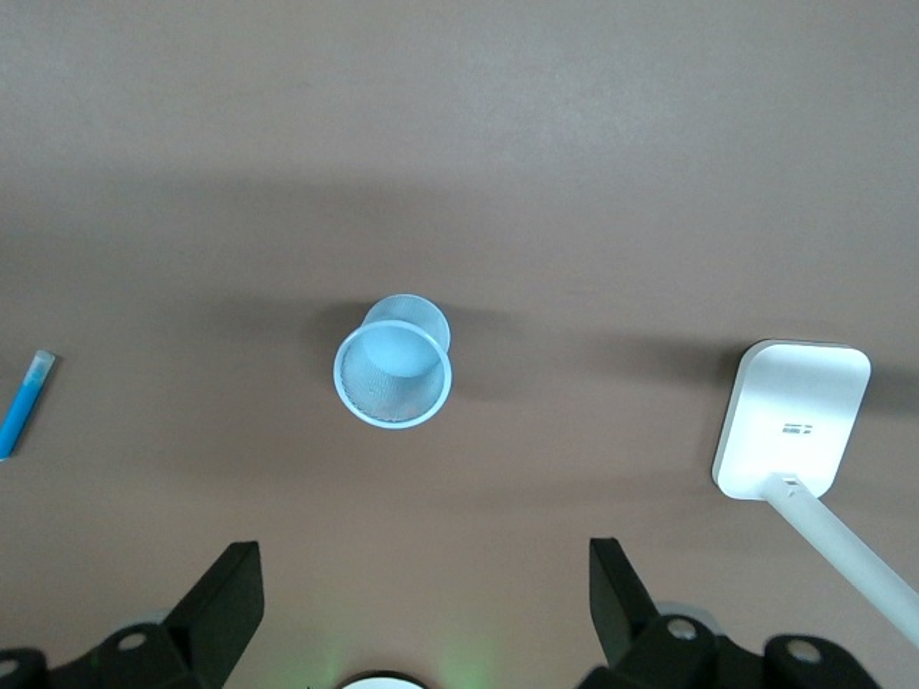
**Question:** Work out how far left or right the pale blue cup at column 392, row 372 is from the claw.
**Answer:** Estimate: 5.1 cm to the left.

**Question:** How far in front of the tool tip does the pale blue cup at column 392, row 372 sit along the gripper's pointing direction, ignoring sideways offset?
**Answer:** Still 35.7 cm.

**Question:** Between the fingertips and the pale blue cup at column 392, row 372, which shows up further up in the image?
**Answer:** In the image, the pale blue cup at column 392, row 372 appears further up.

